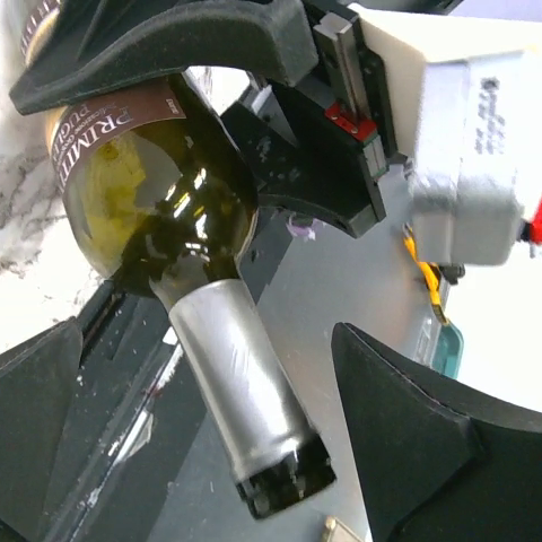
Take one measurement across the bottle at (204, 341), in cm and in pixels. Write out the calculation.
Physical size ≈ 14.2 cm
Endpoints: (127, 88), (258, 517)
Apparent size = √((258 - 127)² + (517 - 88)²) = 449 px
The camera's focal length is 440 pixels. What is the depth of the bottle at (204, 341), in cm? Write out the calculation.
Distance from the camera = focal length × physical size / apparent size = 440 × 14.2 / 449 = 13.9 cm
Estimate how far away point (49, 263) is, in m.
0.277
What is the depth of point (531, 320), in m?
1.185
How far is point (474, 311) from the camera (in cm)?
96.5
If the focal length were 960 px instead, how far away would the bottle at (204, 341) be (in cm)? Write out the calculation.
Distance from the camera = focal length × physical size / apparent size = 960 × 14.2 / 449 = 30.4 cm
